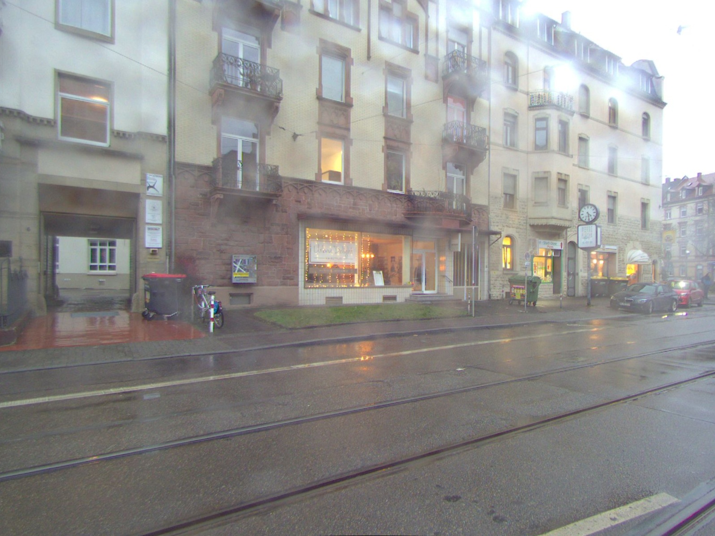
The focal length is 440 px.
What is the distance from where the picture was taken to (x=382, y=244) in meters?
27.4

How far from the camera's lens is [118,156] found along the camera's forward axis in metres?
14.7

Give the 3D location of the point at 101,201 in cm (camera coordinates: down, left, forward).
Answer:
(-216, 861, 1523)

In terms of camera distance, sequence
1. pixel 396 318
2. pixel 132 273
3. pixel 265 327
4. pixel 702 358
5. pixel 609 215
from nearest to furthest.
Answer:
pixel 702 358 < pixel 265 327 < pixel 396 318 < pixel 132 273 < pixel 609 215

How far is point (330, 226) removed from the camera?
62.8 feet

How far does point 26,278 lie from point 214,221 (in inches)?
227

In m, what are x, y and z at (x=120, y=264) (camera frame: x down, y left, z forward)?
(-0.26, 18.33, 34.89)

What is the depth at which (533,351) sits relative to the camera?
8.61 metres

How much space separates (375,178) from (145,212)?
9.79 metres

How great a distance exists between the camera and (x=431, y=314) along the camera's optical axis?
48.3 ft

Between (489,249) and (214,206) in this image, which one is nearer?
(214,206)

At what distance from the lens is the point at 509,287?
21612 mm

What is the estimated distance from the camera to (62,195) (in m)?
14.7

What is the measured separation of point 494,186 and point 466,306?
10994 mm

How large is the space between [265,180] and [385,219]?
5.42m

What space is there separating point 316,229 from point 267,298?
3819 millimetres

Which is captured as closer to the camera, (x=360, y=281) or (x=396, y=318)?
(x=396, y=318)

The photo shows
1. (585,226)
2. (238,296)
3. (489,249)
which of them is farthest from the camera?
(489,249)

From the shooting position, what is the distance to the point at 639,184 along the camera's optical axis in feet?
112

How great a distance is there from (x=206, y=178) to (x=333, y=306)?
21.4 feet

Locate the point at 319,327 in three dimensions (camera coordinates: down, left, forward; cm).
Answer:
(152, 101, 1172)

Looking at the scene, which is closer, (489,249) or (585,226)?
(585,226)

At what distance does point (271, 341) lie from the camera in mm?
10005
